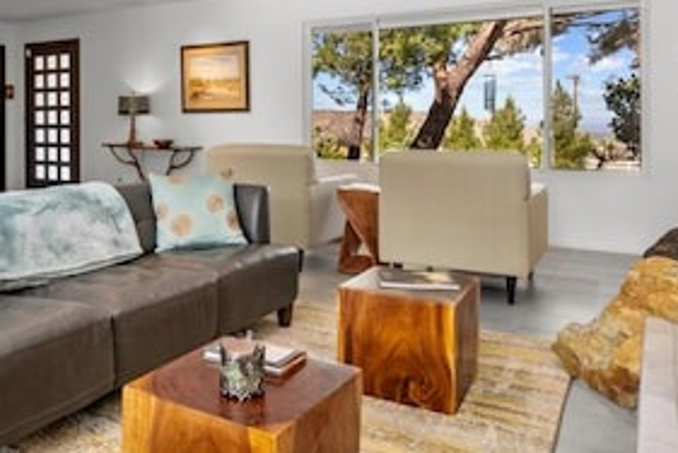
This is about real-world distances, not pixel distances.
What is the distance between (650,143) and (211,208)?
3.92 meters

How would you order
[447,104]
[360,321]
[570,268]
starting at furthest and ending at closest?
[447,104] > [570,268] > [360,321]

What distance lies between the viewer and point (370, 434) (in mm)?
2623

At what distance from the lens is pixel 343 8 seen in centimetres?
684

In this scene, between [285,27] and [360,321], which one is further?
[285,27]

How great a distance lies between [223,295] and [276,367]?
1254 mm

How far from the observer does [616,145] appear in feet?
20.0

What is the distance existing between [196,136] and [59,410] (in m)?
5.80

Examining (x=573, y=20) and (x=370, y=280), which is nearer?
(x=370, y=280)

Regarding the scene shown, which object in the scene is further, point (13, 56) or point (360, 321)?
point (13, 56)

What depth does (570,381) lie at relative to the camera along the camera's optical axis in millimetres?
3212

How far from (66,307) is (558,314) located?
2.86 meters

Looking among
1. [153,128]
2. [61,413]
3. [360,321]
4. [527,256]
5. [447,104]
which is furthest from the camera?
[153,128]

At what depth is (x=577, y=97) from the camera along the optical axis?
616cm

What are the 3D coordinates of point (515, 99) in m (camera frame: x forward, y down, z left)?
(6.33, -1.16, -1.53)

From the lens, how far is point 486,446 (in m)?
2.59

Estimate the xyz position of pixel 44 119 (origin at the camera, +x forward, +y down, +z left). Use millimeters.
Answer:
(8784, -1456, 4036)

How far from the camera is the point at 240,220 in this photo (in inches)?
153

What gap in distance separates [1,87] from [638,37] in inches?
298

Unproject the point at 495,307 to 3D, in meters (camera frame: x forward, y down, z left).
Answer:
(4.38, 0.45, -0.89)

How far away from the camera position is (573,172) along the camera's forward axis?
6222 millimetres

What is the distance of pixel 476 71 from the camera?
21.1ft

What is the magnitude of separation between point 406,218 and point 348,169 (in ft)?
7.13
